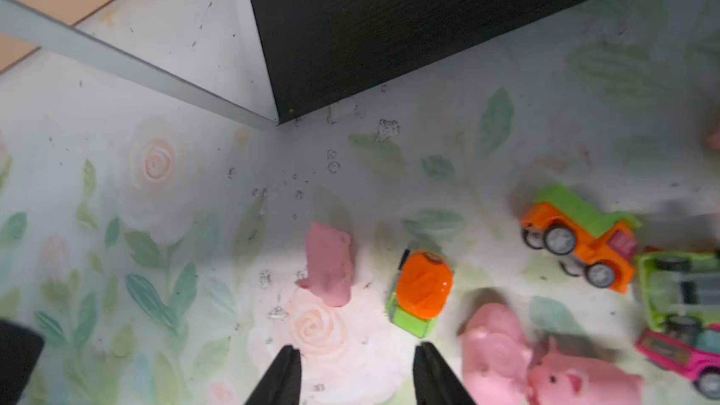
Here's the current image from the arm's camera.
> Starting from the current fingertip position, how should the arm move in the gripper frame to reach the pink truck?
14.6 cm right, 2.8 cm down and 2.1 cm forward from the fingertips.
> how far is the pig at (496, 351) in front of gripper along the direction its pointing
It's 3.3 cm.
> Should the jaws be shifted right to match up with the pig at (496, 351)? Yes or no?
Yes.
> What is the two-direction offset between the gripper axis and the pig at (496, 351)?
To center the pig at (496, 351) on the tool axis, the gripper moves 7.4 cm right and 4.4 cm down.
